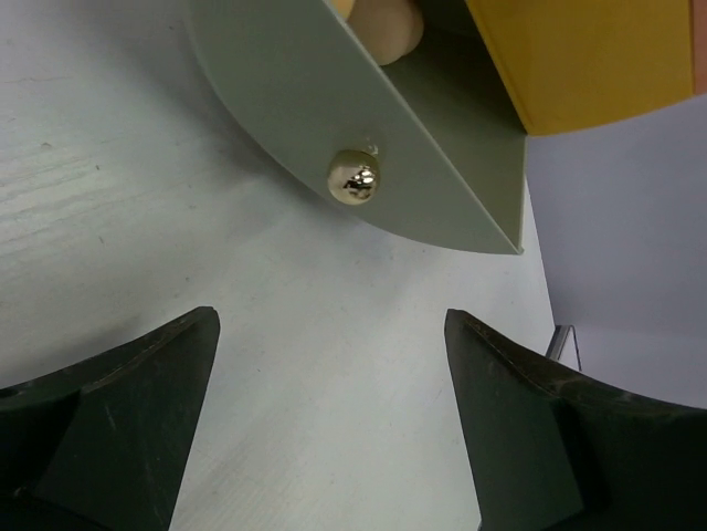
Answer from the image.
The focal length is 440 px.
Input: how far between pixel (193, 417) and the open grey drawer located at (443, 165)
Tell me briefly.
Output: Going straight from pixel (193, 417) to the open grey drawer located at (443, 165) covers 13.1 centimeters.
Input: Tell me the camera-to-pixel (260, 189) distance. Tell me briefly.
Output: Looking through the camera, pixel (260, 189) is about 21.9 centimeters away.
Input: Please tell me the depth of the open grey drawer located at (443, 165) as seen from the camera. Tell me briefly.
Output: Looking through the camera, the open grey drawer located at (443, 165) is about 17.8 centimeters away.
